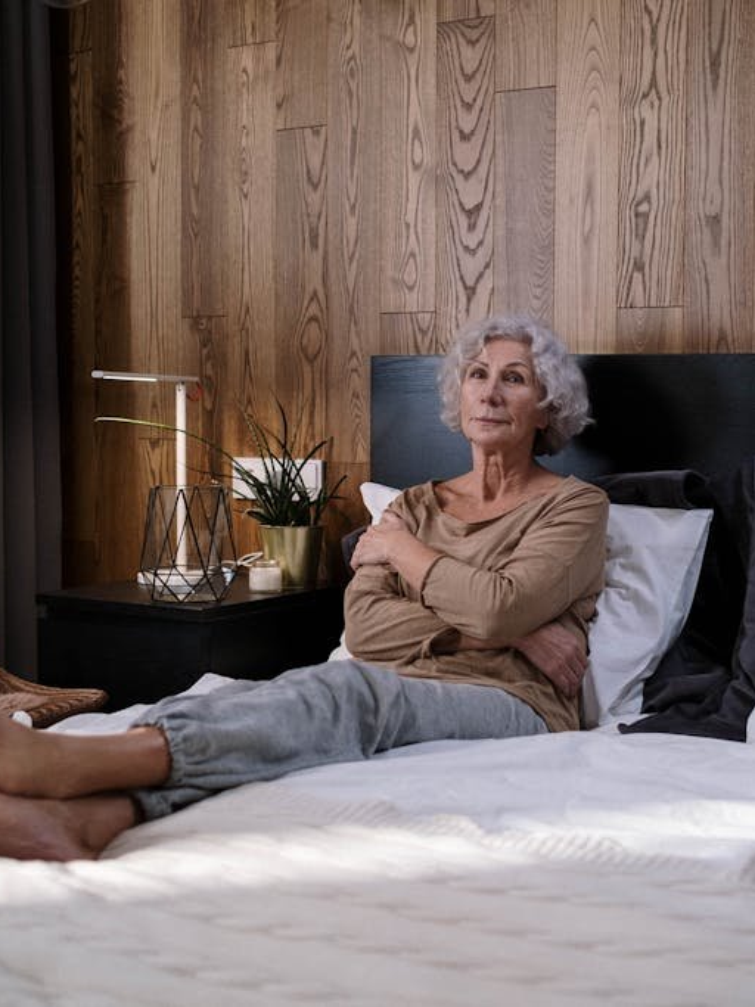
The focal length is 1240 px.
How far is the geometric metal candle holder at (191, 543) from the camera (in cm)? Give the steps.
Endpoints: (185, 486), (185, 602)
Real span: about 25.6 cm
Apparent span = 602 - 486 = 116 px
Depth = focal length * real span / apparent span = 1240 * 25.6 / 116 = 273.7 cm
